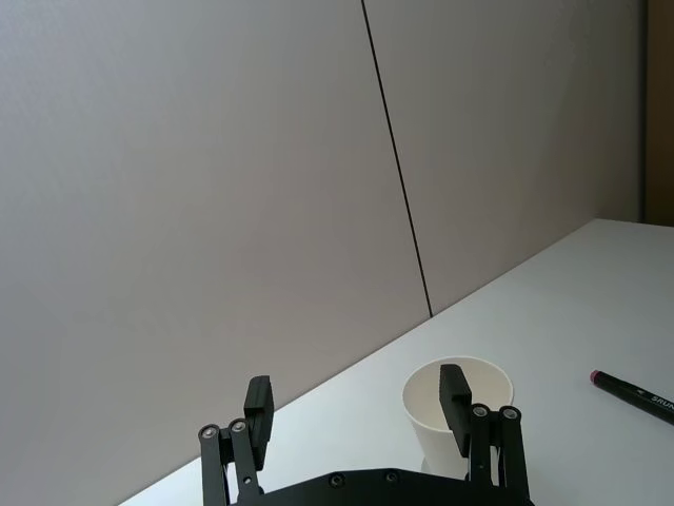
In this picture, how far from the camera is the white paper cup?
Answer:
Approximately 35.0 centimetres.
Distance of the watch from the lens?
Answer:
I can't find the watch in this picture.
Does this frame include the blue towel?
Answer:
no
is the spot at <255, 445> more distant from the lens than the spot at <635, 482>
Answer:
no
